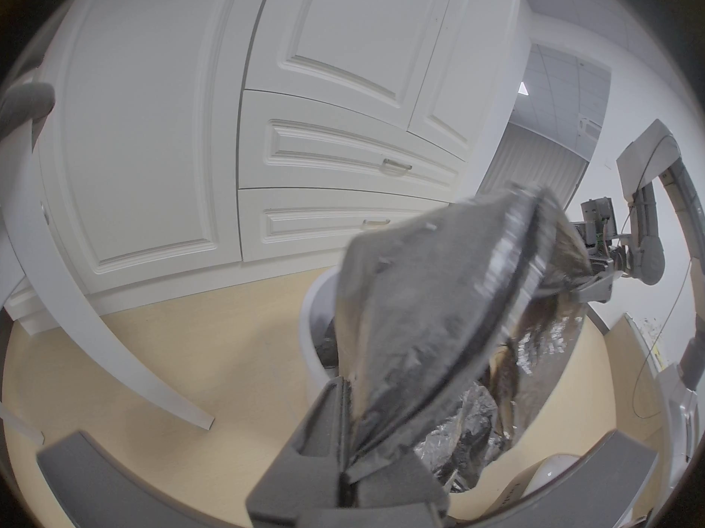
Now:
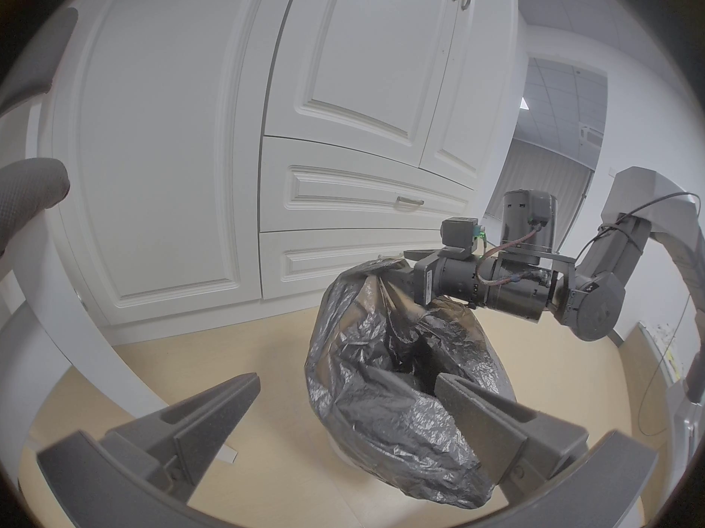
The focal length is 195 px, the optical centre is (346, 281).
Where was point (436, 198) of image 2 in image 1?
[425, 164]
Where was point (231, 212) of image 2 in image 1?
[209, 167]
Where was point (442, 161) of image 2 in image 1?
[432, 127]
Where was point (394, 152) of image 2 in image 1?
[381, 113]
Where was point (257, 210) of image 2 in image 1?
[236, 165]
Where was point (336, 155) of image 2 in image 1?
[320, 111]
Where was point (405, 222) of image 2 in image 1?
[392, 187]
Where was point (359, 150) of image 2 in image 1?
[344, 107]
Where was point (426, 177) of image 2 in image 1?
[415, 141]
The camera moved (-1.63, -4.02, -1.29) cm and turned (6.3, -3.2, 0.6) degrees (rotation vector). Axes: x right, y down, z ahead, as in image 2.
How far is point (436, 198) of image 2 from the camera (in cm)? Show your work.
Same point in image 1: (425, 164)
Lens distortion: too large to triangulate
Depth by eye ≈ 57.0 cm
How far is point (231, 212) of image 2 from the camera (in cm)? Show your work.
Same point in image 1: (209, 167)
Lens distortion: too large to triangulate
Depth by eye ≈ 31.8 cm
